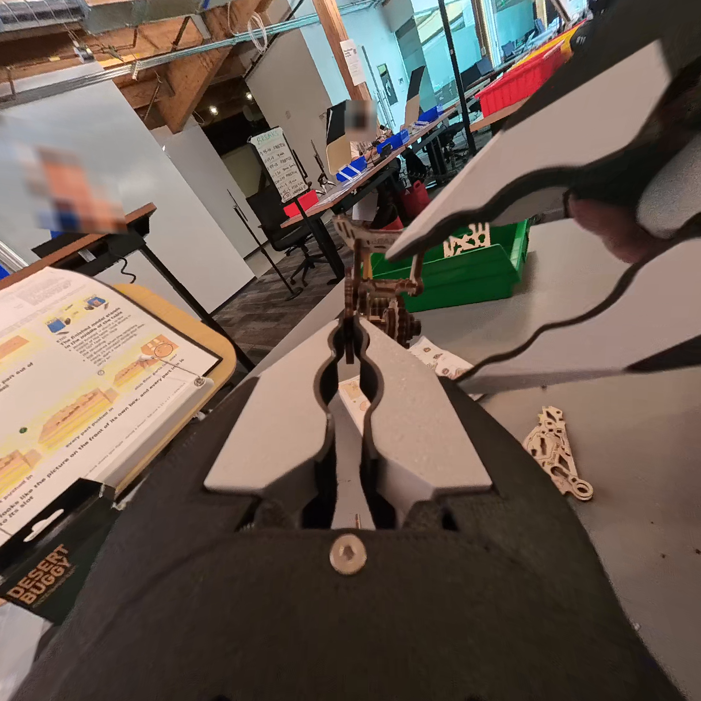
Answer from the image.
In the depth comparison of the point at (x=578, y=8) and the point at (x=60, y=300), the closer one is the point at (x=60, y=300).
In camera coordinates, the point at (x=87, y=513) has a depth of 0.8 ft.
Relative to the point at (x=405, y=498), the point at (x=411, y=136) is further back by 9.9 ft.
